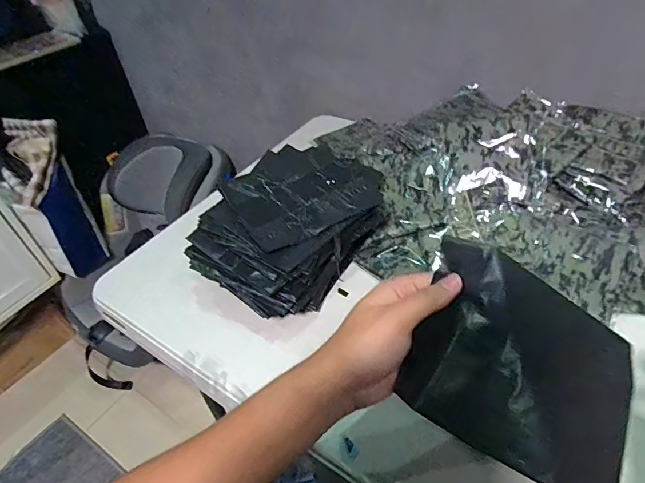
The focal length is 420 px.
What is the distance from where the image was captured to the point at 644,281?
0.512 meters

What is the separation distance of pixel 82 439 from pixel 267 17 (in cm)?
117.5

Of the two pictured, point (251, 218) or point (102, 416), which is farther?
point (102, 416)

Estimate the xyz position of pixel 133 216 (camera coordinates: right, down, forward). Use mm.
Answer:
(-622, -80, 1376)

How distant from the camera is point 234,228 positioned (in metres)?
0.502

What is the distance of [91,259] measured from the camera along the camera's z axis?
1.309 metres

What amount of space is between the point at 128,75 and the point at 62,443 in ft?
3.563

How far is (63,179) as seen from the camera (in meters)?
1.129

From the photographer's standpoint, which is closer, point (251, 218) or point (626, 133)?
point (251, 218)

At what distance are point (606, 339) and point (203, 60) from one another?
3.661 ft

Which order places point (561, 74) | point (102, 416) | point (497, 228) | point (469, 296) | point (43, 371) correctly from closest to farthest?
point (469, 296), point (497, 228), point (561, 74), point (102, 416), point (43, 371)

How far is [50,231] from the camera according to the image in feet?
3.812

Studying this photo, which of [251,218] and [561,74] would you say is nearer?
[251,218]

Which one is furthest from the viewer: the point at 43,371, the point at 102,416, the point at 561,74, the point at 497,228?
the point at 43,371

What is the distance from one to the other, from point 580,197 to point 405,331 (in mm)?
407

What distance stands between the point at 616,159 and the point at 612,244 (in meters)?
0.126

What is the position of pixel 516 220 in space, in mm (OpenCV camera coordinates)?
(251, -27, 552)

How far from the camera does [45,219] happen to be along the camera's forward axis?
1.134 m

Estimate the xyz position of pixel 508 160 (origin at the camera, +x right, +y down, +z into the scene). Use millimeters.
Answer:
(250, -109, 576)

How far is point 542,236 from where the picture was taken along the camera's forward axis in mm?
536

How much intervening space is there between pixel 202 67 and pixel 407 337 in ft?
3.474

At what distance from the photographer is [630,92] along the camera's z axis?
626mm

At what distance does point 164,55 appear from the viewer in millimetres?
1232
